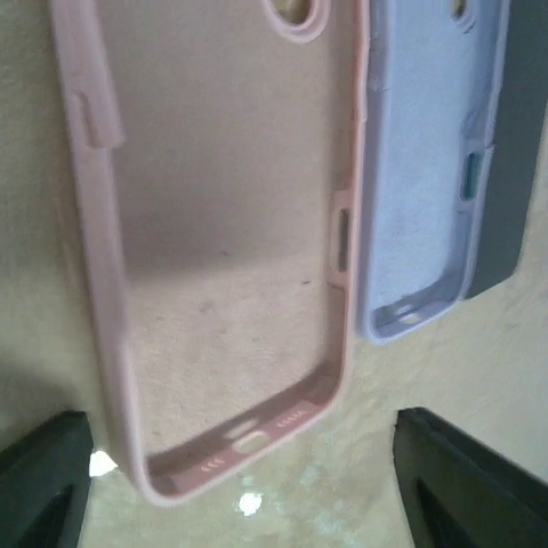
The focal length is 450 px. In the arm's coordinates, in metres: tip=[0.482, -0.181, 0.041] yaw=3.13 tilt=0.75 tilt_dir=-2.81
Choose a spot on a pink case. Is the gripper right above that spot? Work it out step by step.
Pink case: at (169, 476)
Where the gripper would land: (178, 393)
Error right in the picture ~ -0.007 m
Error up in the picture ~ -0.019 m
Picture right, in the arm's axes = (cos(yaw), sin(yaw)) = (cos(3.13), sin(3.13)) = (-1.000, 0.012)
Picture up, in the arm's axes = (-sin(yaw), cos(yaw)) = (-0.012, -1.000)
Move = error right * picture right + error up * picture up = -0.007 * (-1.000, 0.012) + (-0.019) * (-0.012, -1.000) = (0.007, 0.019) m
Goal = tip + move = (0.482, -0.181) + (0.007, 0.019) = (0.489, -0.162) m
Length of the move = sqrt(0.007**2 + 0.019**2) = 0.02025 m
Lined up (within 0.02 m)? 0.02025 >= 0.02, so no
